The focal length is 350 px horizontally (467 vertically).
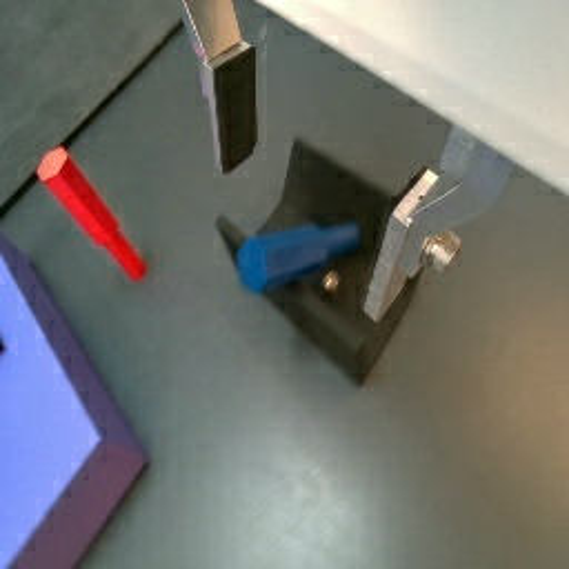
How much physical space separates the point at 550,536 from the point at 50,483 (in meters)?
0.264

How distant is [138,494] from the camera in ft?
0.758

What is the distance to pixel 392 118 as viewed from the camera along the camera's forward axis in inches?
12.18

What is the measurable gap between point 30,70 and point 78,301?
0.229 meters

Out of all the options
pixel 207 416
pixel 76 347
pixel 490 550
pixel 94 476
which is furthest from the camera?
pixel 76 347

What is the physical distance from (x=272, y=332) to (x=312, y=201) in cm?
8.3

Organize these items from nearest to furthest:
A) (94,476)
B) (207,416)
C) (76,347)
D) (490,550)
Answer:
(490,550), (94,476), (207,416), (76,347)

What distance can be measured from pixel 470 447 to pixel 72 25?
50.1 cm

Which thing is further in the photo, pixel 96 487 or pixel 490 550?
pixel 96 487

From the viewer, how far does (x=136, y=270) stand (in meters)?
0.296

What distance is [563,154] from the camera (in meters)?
0.057

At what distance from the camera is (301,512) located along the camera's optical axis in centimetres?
20.6

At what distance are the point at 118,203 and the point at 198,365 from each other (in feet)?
0.569

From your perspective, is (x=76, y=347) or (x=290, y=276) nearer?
(x=290, y=276)

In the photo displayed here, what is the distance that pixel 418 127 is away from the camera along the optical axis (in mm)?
298

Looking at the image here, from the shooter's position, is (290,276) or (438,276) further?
(438,276)

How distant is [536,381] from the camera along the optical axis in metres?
0.204

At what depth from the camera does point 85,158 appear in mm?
392

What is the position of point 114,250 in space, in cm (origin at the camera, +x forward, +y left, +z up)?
(27.5, 13.0, 2.2)

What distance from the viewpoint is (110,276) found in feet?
1.029

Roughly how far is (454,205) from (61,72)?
0.458 meters

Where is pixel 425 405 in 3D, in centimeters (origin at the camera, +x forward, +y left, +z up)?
(21.3, -9.1, -5.5)

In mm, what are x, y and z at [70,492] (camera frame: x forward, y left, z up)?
(191, 115, -86)
